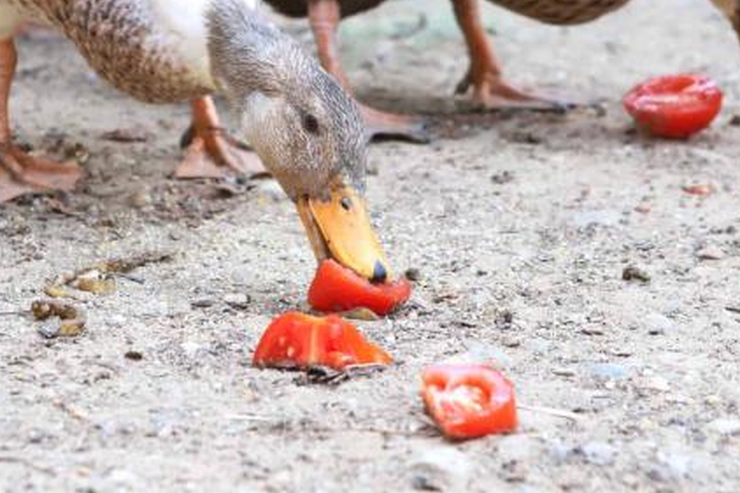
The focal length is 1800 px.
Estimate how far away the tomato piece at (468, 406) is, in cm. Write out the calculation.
Endpoints: (421, 401), (517, 401)
Physical size ≈ 17.1 cm
Size in pixels = 517 - 421 = 96 px
Distance from the camera = focal length × physical size / size in pixels = 1800 × 17.1 / 96 = 320.6 cm
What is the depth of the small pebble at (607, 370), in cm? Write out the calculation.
Endpoints: (591, 370), (628, 371)
Physical size ≈ 7.3 cm
Size in pixels = √((628 - 591)² + (371 - 370)²) = 37 px
Distance from the camera = focal length × physical size / size in pixels = 1800 × 7.3 / 37 = 355.1 cm
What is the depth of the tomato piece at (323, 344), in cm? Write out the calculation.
Endpoints: (254, 348), (392, 358)
Physical size ≈ 27.2 cm
Size in pixels = √((392 - 254)² + (358 - 348)²) = 138 px
Distance from the camera = focal length × physical size / size in pixels = 1800 × 27.2 / 138 = 354.8 cm
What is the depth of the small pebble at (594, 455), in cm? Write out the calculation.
Endpoints: (573, 454), (616, 454)
Physical size ≈ 7.6 cm
Size in pixels = 616 - 573 = 43 px
Distance from the camera = focal length × physical size / size in pixels = 1800 × 7.6 / 43 = 318.1 cm
